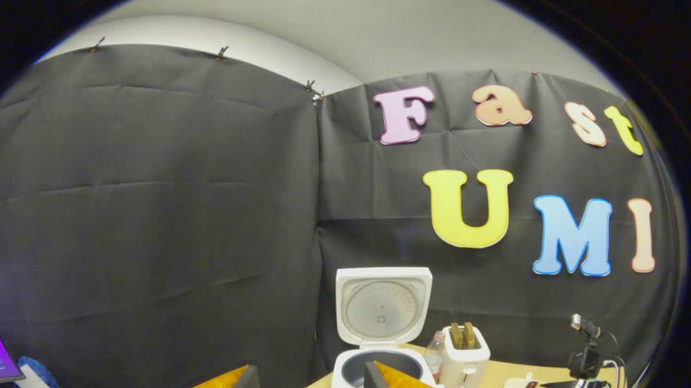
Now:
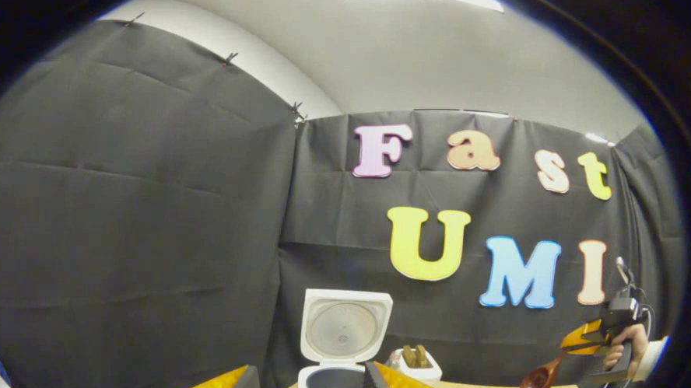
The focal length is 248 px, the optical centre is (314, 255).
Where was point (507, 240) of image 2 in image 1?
[556, 199]
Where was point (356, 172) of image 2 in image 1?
[384, 140]
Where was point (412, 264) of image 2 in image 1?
[457, 231]
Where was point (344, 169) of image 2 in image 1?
[371, 139]
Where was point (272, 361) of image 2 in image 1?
[322, 344]
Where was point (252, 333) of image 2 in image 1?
[299, 316]
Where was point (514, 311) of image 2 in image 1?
[570, 279]
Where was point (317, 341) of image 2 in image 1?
[354, 324]
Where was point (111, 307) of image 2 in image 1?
[151, 307]
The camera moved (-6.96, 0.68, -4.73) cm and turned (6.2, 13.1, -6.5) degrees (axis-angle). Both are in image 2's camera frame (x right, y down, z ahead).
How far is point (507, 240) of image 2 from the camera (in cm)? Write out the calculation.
Same point in image 1: (556, 199)
Lens distortion: too large to triangulate
Depth by eye: about 79.8 cm
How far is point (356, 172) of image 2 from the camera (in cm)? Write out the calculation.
Same point in image 1: (384, 140)
Lens distortion: too large to triangulate
Depth by eye: about 116.8 cm
